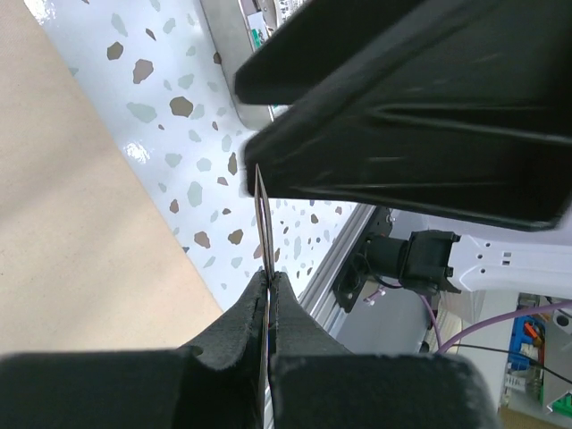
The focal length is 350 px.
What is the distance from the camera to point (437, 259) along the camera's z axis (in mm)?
467

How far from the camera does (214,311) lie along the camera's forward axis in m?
0.319

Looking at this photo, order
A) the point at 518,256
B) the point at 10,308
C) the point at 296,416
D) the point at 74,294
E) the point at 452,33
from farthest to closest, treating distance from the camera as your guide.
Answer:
the point at 518,256 > the point at 74,294 > the point at 10,308 > the point at 452,33 > the point at 296,416

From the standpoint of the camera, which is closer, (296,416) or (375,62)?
(296,416)

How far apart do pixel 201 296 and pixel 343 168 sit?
0.246 m

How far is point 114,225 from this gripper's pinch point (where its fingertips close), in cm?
14.3

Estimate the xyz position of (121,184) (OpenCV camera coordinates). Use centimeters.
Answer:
(-11.6, -2.2, 23.5)

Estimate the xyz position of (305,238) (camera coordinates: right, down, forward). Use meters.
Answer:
(0.017, 0.026, 0.433)

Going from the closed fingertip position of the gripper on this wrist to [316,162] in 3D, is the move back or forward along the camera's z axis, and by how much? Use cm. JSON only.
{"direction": "back", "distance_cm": 5.9}

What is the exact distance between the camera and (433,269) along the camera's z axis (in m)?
0.464

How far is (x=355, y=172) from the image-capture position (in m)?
0.092

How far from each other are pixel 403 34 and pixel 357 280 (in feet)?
1.612

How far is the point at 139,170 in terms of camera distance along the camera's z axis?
0.818 feet

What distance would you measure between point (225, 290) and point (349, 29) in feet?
0.851

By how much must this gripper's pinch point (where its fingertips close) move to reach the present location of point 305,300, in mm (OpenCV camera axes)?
(26, 84, 303)

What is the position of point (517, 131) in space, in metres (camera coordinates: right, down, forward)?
(0.052, -0.020, 0.079)

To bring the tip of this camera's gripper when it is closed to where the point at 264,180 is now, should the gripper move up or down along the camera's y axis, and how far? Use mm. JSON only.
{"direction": "up", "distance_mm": 34}

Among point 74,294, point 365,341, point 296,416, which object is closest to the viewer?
point 296,416

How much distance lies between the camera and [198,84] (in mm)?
281

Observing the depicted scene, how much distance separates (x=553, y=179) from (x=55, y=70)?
240 mm

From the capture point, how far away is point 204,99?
0.287 meters

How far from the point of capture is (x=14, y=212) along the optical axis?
0.189 metres

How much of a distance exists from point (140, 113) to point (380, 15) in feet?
0.592

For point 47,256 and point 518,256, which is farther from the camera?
point 518,256

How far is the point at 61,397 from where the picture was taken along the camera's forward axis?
0.031 m

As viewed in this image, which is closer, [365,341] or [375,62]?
[375,62]

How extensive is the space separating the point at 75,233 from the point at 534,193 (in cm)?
23.5
